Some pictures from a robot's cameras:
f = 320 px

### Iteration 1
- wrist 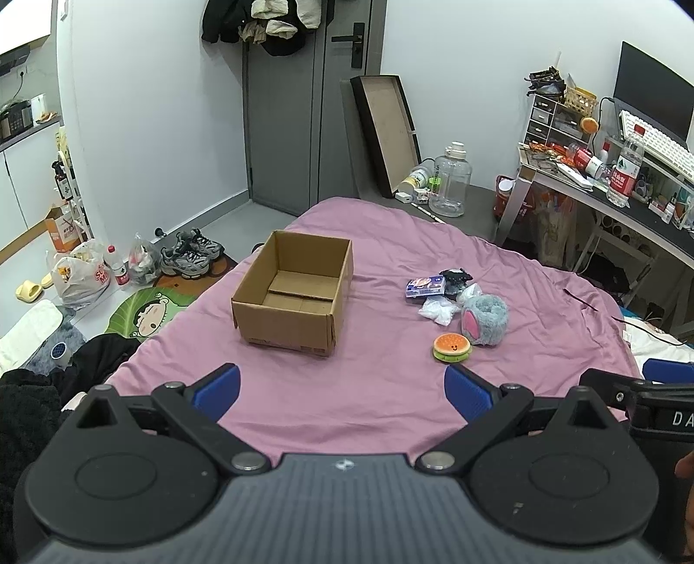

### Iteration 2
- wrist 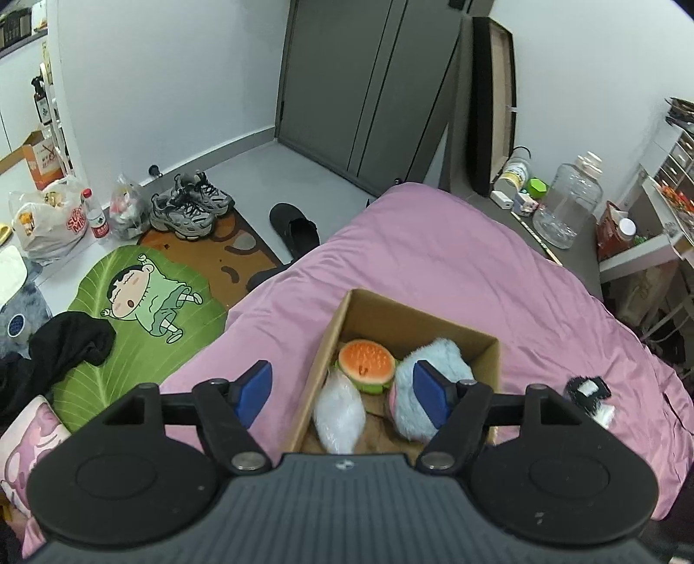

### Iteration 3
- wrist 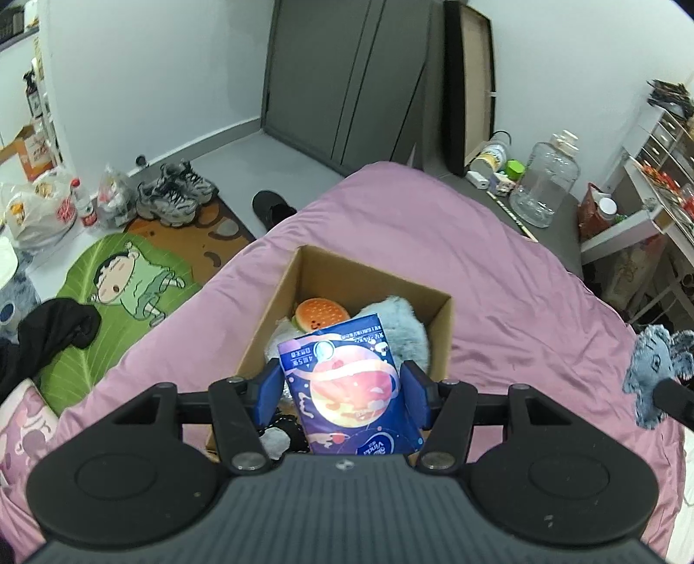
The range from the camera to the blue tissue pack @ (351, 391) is 5.0 inches.
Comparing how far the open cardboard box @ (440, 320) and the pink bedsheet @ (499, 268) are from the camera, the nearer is the open cardboard box.
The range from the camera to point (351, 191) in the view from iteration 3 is 19.6 inches.
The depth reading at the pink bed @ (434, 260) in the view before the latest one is 17.7 inches.
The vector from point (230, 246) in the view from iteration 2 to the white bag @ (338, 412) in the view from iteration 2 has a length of 33.9 inches.
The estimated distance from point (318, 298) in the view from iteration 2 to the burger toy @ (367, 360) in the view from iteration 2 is 4.1 inches.
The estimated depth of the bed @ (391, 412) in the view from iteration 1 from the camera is 16.6 inches.
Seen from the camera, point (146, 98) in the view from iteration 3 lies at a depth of 33.3 inches.
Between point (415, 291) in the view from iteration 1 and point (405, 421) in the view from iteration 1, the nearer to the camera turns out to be point (405, 421) in the view from iteration 1.
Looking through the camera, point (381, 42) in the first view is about 39.6 inches away.
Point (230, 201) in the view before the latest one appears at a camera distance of 41.0 inches.
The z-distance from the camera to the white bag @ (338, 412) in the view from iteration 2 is 10.3 inches.
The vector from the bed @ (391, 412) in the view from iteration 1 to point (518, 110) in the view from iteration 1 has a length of 43.9 inches.
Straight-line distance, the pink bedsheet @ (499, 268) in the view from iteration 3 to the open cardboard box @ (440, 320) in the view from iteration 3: 9.1 inches.
